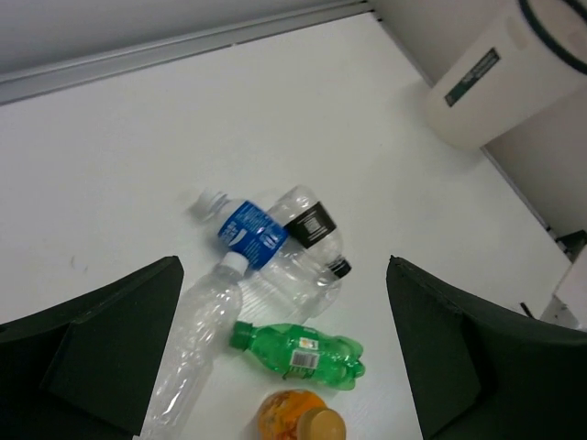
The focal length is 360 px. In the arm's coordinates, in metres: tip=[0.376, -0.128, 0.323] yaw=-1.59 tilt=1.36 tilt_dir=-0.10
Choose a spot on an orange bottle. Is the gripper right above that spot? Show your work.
Orange bottle: at (294, 414)
Spot straight below the gripper: (202, 355)
Offset right in the picture ≈ 0.086 m
Offset up in the picture ≈ -0.060 m
Picture right, in the arm's axes = (cos(yaw), sin(yaw)) = (cos(-1.59), sin(-1.59)) = (-0.019, -1.000)
Picture up, in the arm's axes = (-sin(yaw), cos(yaw)) = (1.000, -0.019)
Move = offset right × picture right + offset up × picture up = 0.086 × (-0.019, -1.000) + (-0.060) × (1.000, -0.019) = (-0.062, -0.085) m
New position = tip + move = (0.376, -0.128) + (-0.062, -0.085) = (0.314, -0.213) m
Distance to move = √((-0.062)² + (-0.085)²) = 0.105 m
Lined up (within 0.02 m)? 0.105 ≥ 0.02, so no
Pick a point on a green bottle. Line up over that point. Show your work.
Green bottle: at (294, 350)
Spot straight below the gripper: (202, 355)
Offset right in the picture ≈ 0.093 m
Offset up in the picture ≈ 0.002 m
Picture right, in the arm's axes = (cos(yaw), sin(yaw)) = (cos(-1.59), sin(-1.59)) = (-0.019, -1.000)
Picture up, in the arm's axes = (-sin(yaw), cos(yaw)) = (1.000, -0.019)
Move = offset right × picture right + offset up × picture up = 0.093 × (-0.019, -1.000) + 0.002 × (1.000, -0.019) = (0.000, -0.093) m
New position = tip + move = (0.376, -0.128) + (0.000, -0.093) = (0.376, -0.221) m
Distance to move = √(0.000² + (-0.093)²) = 0.093 m
Already lined up (within 0.02 m)? 0.093 ≥ 0.02, so no
